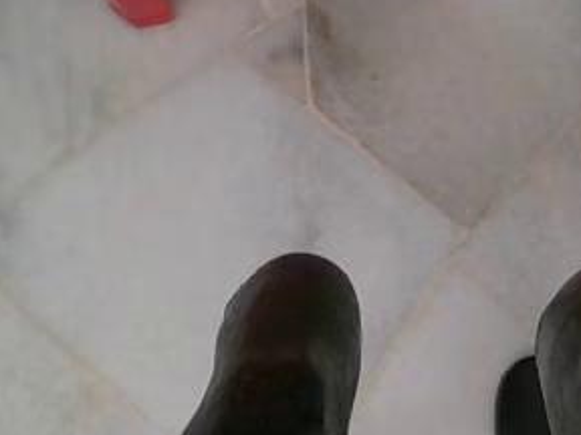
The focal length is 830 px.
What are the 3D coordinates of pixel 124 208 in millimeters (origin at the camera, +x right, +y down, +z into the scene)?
(-141, -6, 723)

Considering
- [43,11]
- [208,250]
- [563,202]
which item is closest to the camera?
[563,202]

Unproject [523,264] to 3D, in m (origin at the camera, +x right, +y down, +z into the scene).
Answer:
(0.184, 0.037, 0.626)

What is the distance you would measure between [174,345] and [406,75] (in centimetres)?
29.6

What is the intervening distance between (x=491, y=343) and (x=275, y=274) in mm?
558

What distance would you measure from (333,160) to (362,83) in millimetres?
68

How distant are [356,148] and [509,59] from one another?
0.14 metres

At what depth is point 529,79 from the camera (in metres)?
0.65

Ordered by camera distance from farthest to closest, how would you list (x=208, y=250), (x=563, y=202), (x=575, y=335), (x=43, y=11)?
1. (x=43, y=11)
2. (x=208, y=250)
3. (x=563, y=202)
4. (x=575, y=335)

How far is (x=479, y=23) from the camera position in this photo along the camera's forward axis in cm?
66.4

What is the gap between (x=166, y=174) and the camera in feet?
2.35

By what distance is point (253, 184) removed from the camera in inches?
27.33

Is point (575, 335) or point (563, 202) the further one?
point (563, 202)

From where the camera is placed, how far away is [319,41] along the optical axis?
697mm

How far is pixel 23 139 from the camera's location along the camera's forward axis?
2.490 ft

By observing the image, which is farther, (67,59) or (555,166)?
(67,59)

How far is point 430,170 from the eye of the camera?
2.152 feet

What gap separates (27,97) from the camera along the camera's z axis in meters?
0.76

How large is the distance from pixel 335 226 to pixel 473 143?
130mm

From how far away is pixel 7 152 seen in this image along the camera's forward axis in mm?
761

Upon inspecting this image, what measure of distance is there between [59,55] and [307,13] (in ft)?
0.74

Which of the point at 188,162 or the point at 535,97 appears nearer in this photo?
the point at 535,97

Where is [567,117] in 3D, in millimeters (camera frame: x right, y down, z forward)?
(221, -80, 635)
